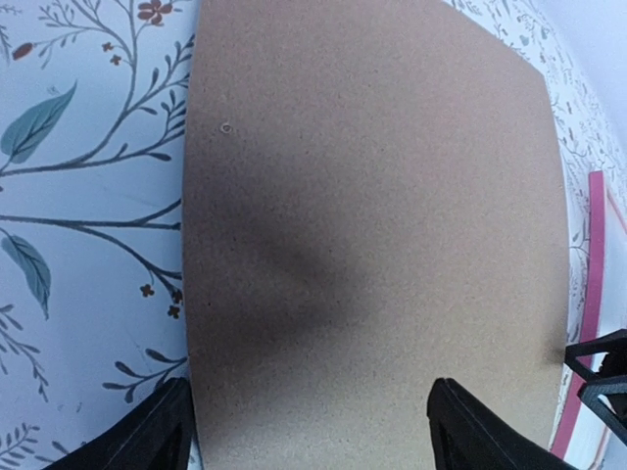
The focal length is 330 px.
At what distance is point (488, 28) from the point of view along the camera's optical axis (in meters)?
0.205

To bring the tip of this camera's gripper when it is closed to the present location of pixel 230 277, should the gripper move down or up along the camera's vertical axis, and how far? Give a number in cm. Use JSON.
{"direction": "up", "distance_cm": 3.7}

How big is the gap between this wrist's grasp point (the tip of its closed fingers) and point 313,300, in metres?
0.036

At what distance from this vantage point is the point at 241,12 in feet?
0.368

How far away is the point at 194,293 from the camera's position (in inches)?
3.91

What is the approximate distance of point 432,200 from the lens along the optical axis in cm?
15.0

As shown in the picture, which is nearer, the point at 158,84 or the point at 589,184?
the point at 158,84

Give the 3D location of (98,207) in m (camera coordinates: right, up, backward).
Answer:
(-0.064, 0.007, -0.088)

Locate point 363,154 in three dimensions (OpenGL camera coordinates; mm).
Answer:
(22, 31, -133)

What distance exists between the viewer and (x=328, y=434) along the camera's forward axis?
0.381ft

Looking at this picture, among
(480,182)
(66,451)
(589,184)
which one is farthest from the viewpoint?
(589,184)

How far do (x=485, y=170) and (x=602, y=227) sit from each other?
0.803 ft

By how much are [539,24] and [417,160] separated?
336 mm

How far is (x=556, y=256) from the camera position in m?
0.224

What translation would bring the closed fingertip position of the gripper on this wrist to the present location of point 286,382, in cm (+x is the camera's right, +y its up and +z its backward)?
(-0.9, -0.2, -1.7)

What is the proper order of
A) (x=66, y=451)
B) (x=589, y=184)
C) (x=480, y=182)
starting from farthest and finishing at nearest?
(x=589, y=184)
(x=480, y=182)
(x=66, y=451)

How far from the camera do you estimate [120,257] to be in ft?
0.296

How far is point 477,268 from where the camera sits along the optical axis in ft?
0.539

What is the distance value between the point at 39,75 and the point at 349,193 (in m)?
0.123

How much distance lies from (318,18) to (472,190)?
0.118 m

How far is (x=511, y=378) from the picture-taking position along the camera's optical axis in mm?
182

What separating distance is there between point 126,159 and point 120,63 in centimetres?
3.5

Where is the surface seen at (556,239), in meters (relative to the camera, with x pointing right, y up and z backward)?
(0.204, -0.007, -0.225)

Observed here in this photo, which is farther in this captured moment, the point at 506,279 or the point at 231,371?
the point at 506,279

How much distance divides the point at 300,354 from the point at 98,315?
0.070 m

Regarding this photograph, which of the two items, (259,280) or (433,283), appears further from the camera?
(433,283)

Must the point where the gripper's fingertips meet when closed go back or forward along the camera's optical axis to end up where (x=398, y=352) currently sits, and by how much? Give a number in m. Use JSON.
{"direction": "forward", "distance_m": 0.041}
